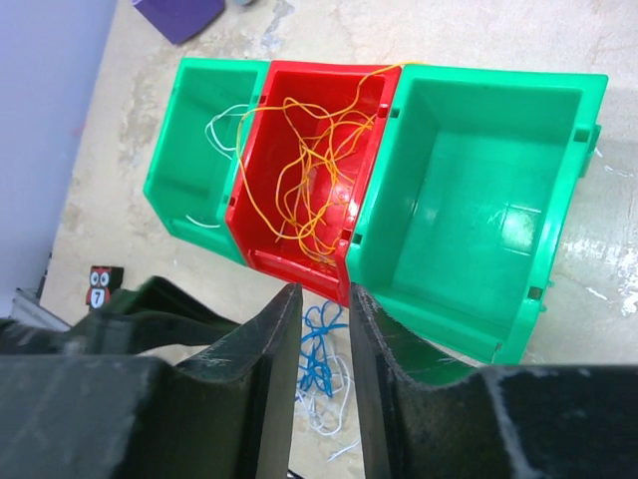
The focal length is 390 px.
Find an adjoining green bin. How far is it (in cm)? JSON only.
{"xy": [485, 150], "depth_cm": 30.7}
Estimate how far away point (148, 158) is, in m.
0.523
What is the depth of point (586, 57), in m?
0.283
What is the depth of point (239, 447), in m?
0.060
